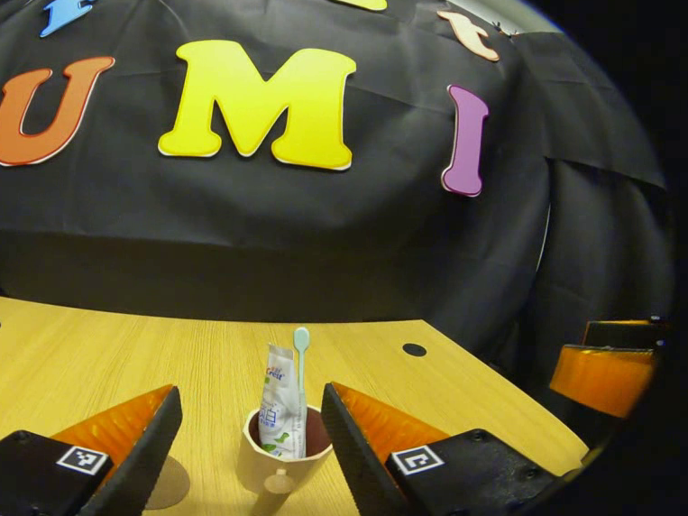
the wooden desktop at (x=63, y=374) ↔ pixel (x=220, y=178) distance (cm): 43.9
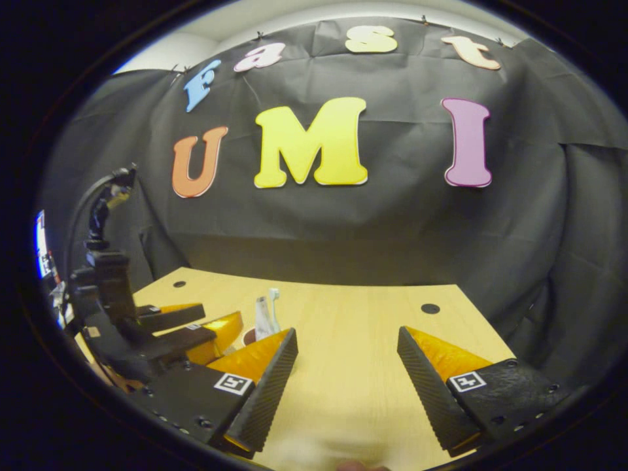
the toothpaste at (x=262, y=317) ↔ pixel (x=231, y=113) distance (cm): 79.6
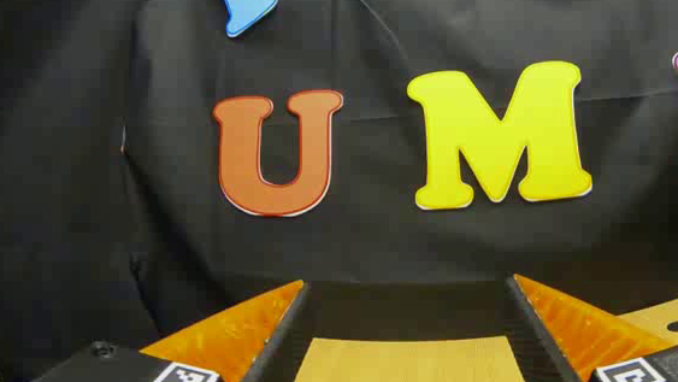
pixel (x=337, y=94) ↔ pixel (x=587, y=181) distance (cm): 52.6
